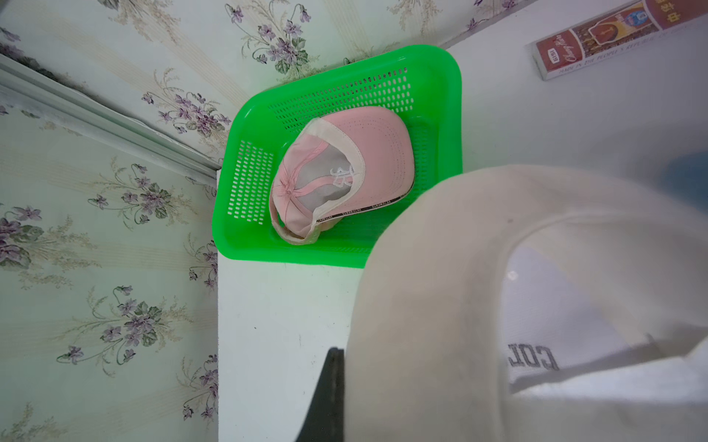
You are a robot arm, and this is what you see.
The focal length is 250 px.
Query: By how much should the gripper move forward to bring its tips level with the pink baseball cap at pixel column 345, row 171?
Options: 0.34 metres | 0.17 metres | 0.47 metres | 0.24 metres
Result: 0.34 metres
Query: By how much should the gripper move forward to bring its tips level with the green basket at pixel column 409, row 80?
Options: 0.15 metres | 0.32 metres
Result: 0.32 metres
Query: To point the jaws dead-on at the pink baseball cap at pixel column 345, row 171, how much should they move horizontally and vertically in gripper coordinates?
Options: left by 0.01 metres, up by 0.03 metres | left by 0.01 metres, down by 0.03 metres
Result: left by 0.01 metres, down by 0.03 metres
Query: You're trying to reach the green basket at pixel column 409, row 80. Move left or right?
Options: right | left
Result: right
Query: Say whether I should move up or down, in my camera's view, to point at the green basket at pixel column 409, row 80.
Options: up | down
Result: up
